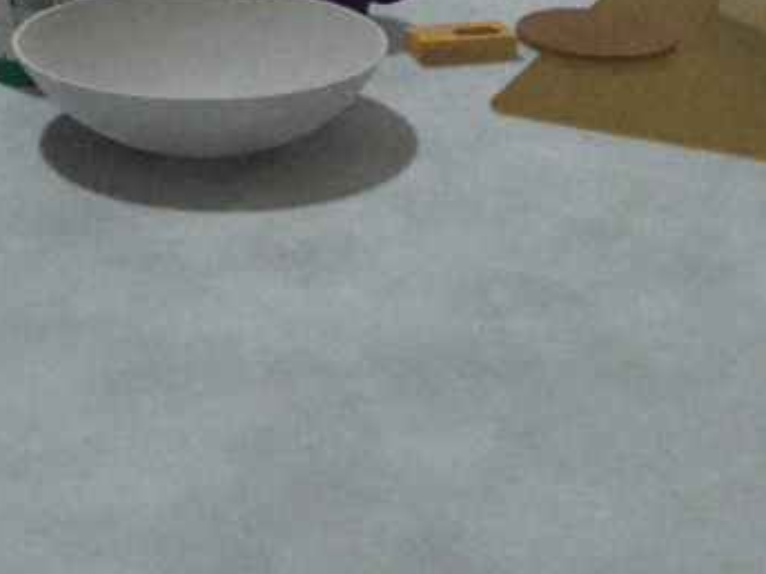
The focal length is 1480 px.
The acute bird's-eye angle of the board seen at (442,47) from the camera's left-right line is 19°.
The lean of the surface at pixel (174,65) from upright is 53°.
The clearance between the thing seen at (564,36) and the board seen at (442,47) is 0.6 in.
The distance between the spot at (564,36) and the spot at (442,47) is 3.6 in.
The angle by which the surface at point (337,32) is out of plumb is 30°.
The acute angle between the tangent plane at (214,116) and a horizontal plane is 60°.
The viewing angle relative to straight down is 63°.
